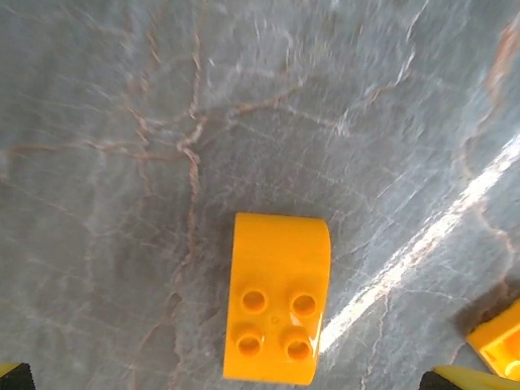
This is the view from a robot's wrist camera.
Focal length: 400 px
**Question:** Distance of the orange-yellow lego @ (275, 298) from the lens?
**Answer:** ~13.0 centimeters

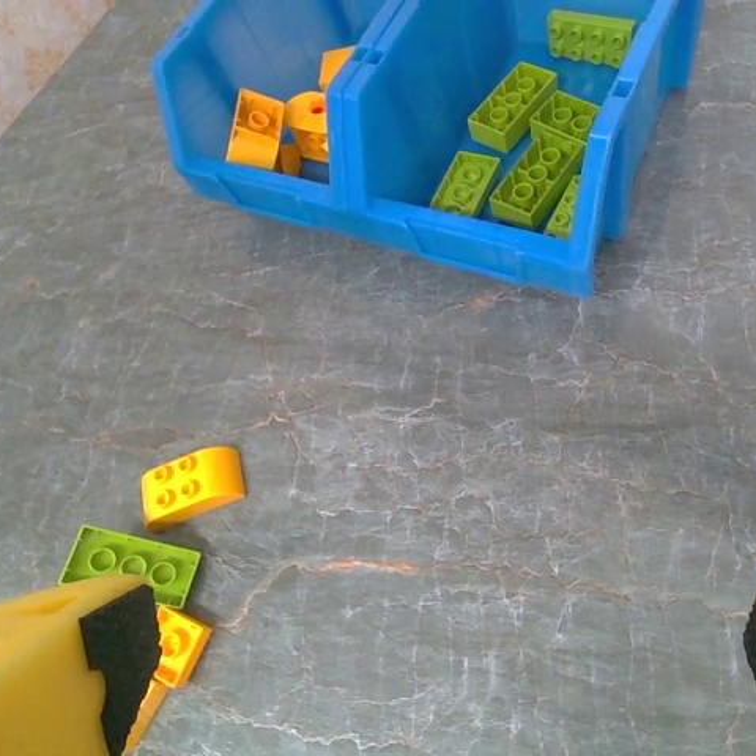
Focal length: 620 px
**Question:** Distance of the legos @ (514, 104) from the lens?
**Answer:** ~42.4 centimeters

